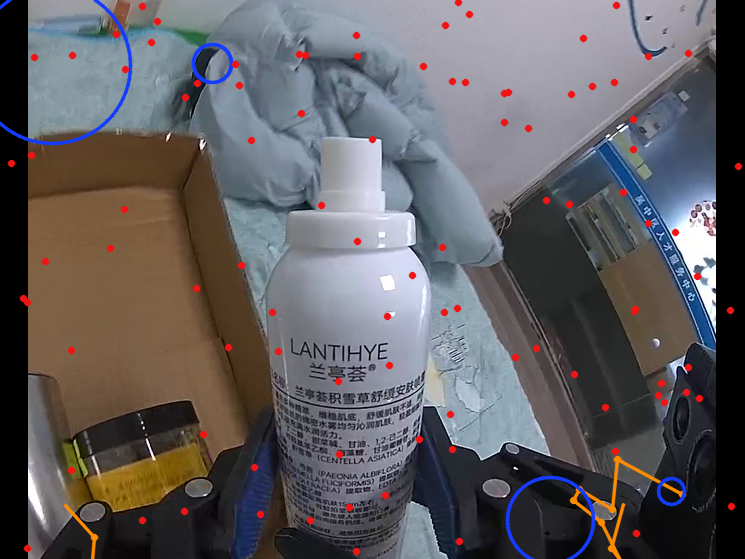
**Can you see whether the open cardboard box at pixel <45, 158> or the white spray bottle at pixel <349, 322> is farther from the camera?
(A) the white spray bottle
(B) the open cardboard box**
(B)

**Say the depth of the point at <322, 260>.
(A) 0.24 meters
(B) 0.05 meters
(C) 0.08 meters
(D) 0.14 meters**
(C)

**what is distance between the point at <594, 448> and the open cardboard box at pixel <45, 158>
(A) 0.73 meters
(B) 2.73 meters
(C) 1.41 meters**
(B)

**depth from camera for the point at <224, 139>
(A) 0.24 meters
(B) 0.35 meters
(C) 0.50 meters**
(B)

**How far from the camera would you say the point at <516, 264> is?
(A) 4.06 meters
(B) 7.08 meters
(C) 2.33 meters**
(C)

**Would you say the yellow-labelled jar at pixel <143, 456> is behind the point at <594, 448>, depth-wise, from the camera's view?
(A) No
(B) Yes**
(A)

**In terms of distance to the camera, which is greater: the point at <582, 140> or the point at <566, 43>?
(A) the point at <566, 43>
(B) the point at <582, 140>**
(B)

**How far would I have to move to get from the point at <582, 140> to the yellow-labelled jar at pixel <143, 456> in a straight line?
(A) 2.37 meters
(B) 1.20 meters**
(A)

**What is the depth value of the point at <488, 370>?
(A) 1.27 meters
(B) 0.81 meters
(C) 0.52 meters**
(C)

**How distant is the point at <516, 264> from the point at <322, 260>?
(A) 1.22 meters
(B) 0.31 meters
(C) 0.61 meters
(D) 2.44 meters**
(D)

